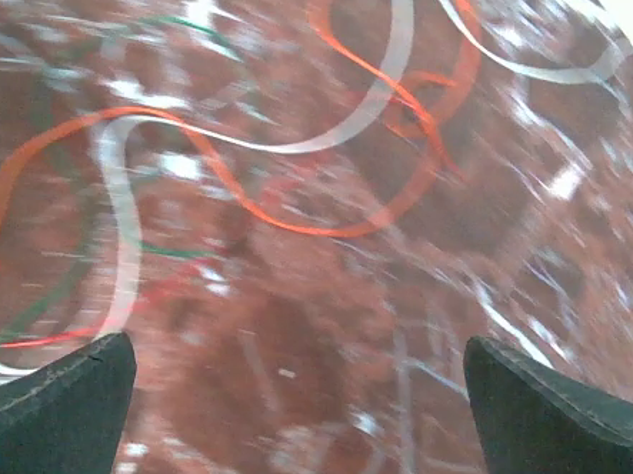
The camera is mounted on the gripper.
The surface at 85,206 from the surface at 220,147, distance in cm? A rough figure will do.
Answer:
8
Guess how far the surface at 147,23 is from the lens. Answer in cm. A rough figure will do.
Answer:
32
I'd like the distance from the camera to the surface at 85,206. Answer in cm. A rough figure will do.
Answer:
28
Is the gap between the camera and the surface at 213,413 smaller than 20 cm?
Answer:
Nope.
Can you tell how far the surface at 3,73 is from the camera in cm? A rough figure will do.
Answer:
29
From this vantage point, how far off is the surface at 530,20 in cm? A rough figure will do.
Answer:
44
